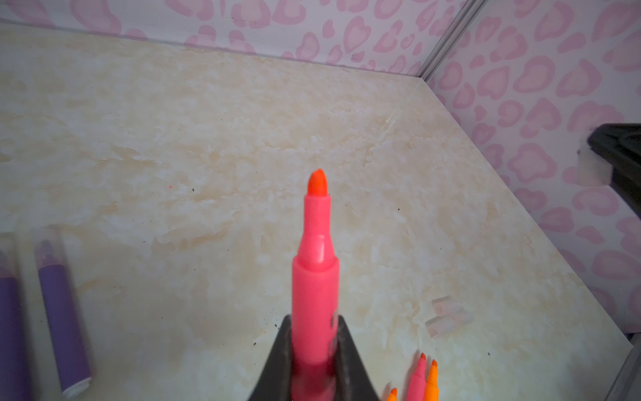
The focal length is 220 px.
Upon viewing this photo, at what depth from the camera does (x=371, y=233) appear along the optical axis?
0.332 metres

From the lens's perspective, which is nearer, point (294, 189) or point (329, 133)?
point (294, 189)

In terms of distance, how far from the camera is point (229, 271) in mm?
244

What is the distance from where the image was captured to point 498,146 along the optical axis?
1.935 ft

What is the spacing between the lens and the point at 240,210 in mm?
282

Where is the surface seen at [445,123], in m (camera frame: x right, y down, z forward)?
(0.351, -0.188, 0.588)

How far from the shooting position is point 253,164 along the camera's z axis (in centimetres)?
32.4

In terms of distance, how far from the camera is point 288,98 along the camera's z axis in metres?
0.424

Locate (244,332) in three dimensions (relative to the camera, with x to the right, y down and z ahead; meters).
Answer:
(-0.066, 0.122, 0.221)

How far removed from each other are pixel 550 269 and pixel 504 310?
18.9cm

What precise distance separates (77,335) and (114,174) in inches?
6.04

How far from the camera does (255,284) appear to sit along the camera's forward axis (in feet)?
0.806

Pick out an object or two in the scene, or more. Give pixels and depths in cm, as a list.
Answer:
- pink-red pen [314, 277]: 6.4 cm

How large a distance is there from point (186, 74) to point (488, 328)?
0.587m

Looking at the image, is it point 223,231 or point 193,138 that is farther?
point 193,138

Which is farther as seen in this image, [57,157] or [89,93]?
[89,93]

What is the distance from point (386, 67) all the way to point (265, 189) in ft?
1.863

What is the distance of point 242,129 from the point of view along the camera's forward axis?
0.350 metres
